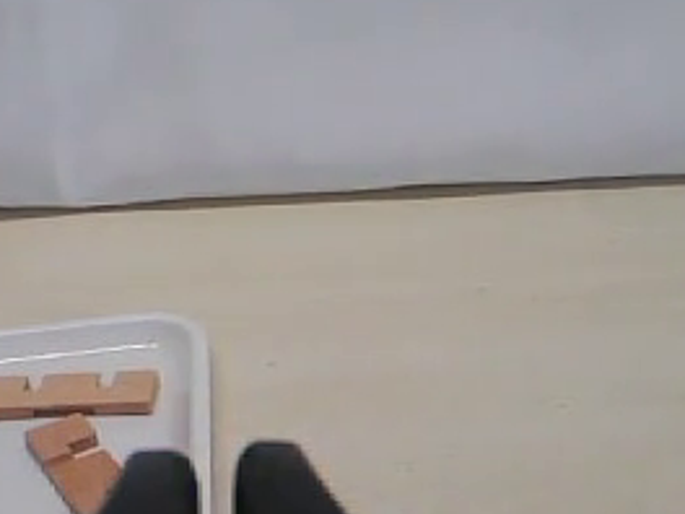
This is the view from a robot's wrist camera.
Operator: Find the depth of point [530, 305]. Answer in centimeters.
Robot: The depth of point [530, 305] is 59.3 cm.
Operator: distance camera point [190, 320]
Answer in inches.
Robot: In camera coordinates, point [190, 320] has a depth of 23.5 in.
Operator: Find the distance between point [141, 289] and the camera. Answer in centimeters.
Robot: The camera is separated from point [141, 289] by 62.5 cm.
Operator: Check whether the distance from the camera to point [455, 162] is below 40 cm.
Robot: no
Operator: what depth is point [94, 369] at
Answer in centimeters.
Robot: The estimated depth of point [94, 369] from the camera is 56.0 cm.
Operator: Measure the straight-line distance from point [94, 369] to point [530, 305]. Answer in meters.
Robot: Measured point to point, point [94, 369] and point [530, 305] are 0.198 m apart.
